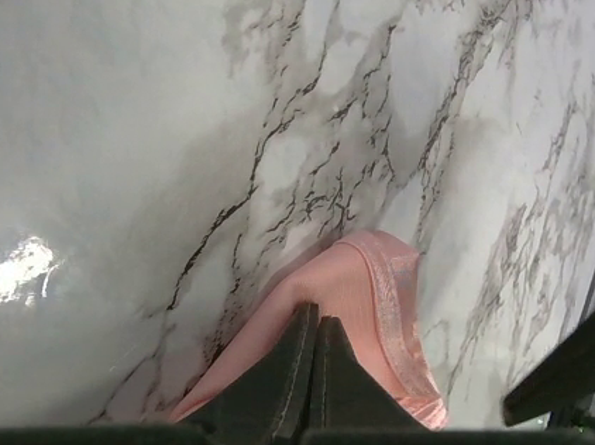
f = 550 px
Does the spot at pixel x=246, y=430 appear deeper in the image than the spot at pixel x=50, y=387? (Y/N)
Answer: N
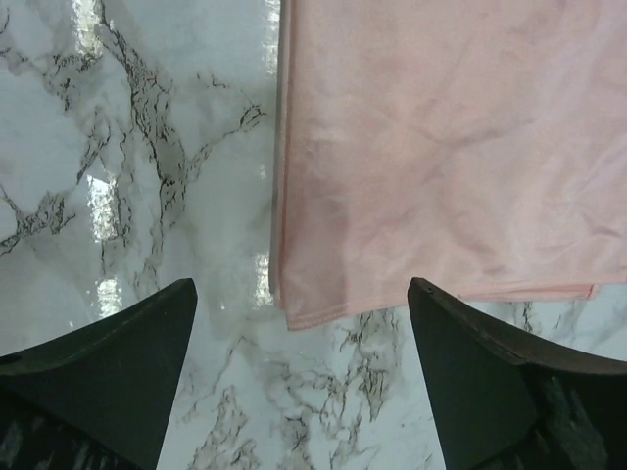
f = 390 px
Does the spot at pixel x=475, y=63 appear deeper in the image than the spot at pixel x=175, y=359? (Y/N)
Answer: Y
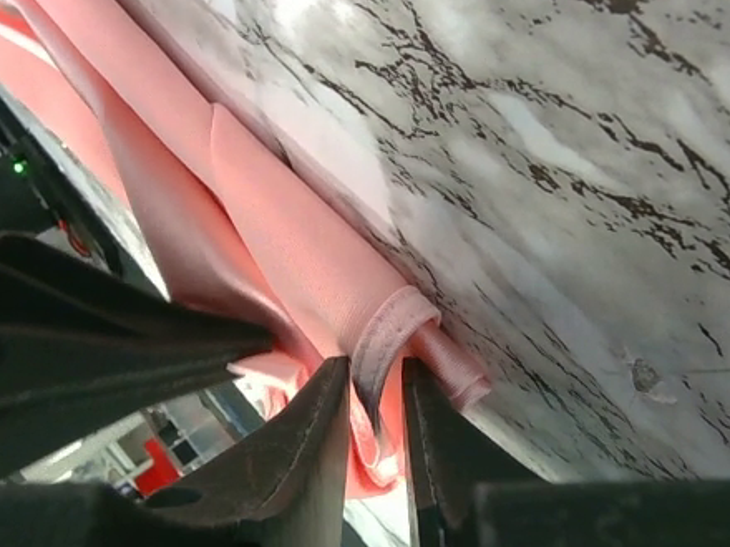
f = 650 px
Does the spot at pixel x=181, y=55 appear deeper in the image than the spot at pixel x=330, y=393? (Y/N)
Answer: Y
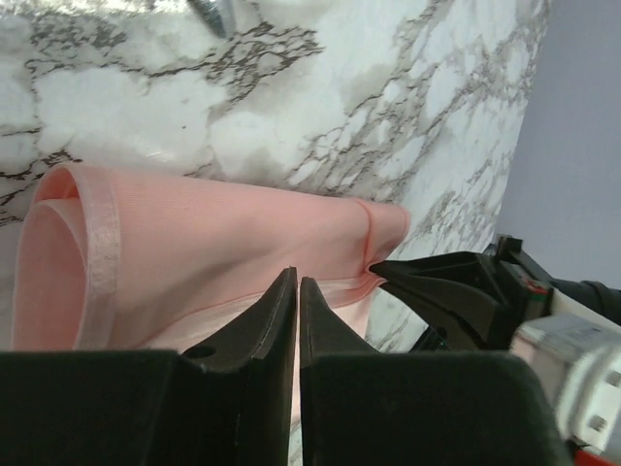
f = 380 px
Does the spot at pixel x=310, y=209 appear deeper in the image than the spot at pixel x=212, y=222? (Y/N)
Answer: Y
